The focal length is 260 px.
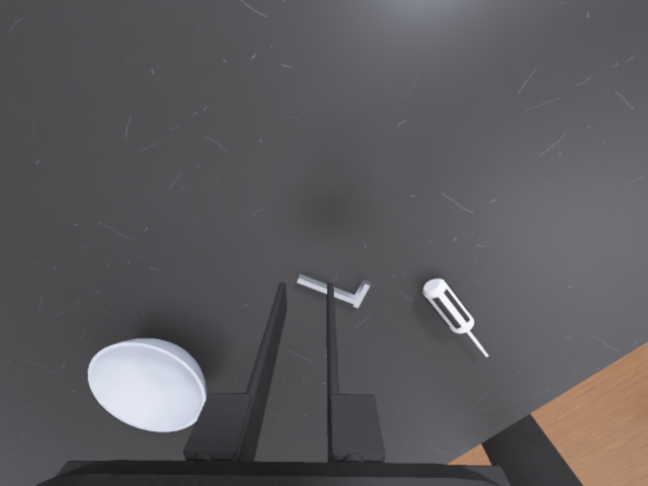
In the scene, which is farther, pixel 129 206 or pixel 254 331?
pixel 254 331

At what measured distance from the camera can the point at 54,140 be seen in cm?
20.1

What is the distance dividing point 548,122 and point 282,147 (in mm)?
188

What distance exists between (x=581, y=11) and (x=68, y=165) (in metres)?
0.375

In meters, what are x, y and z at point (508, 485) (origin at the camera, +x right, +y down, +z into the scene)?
(0.045, 0.059, 0.063)

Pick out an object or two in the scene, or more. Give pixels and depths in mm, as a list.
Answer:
- hex key (338,293): 225 mm
- screwdriver (450,308): 210 mm
- bowl (148,384): 275 mm

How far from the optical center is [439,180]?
19.7cm

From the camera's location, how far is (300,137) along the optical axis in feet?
0.628

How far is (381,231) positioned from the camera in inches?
8.37

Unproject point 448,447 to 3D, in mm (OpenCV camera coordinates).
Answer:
(141, 231, 294)

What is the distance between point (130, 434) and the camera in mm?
312

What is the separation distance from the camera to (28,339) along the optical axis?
0.269 meters

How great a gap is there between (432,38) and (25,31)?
0.275 metres

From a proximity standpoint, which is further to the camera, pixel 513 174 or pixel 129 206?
pixel 129 206

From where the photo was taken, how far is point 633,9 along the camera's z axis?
15.8cm

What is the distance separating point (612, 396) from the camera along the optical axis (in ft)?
3.990

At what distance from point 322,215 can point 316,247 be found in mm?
29

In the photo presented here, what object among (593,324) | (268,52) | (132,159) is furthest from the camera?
(593,324)
